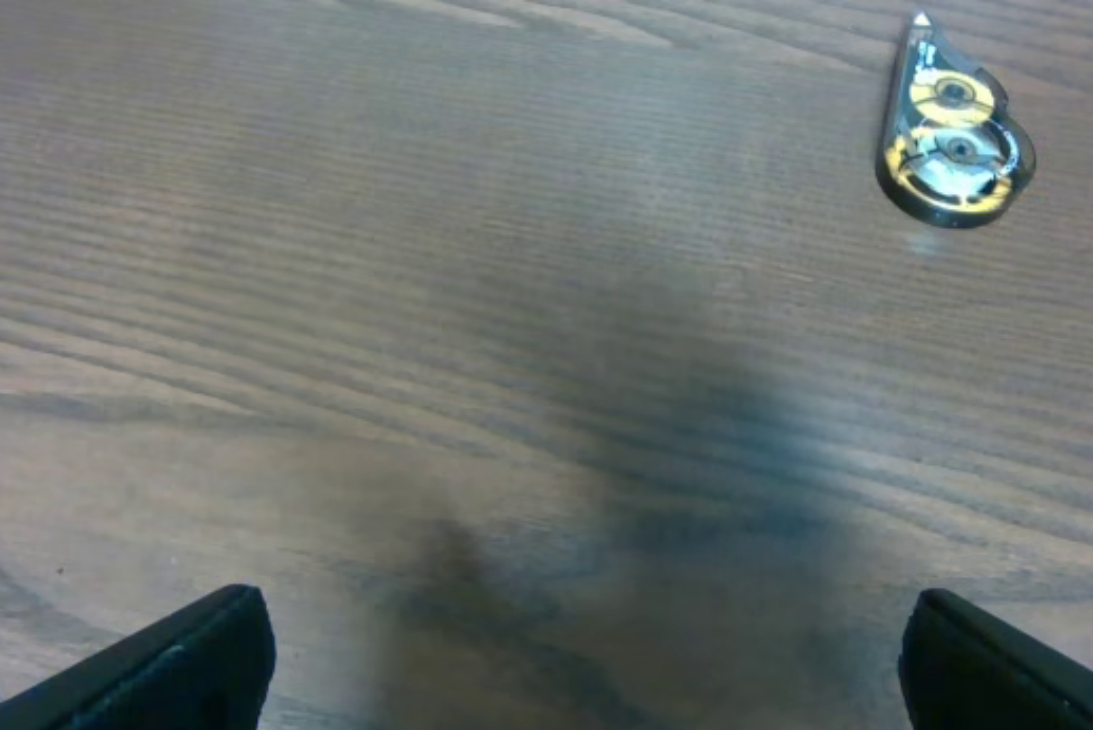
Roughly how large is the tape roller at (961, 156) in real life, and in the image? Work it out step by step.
Physical size ≈ 5.7 cm
Opposite edges: (892, 91), (1011, 202)
Apparent size = √((1011 - 892)² + (202 - 91)²) = 163 px
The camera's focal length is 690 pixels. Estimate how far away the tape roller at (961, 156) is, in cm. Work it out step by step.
Depth = focal length · physical size / apparent size = 690 · 5.7 / 163 = 24.1 cm
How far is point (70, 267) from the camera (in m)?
0.22
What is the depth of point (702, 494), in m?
0.18
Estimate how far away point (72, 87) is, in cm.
25.8
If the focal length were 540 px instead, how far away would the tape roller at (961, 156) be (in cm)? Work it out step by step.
Depth = focal length · physical size / apparent size = 540 · 5.7 / 163 = 18.9 cm
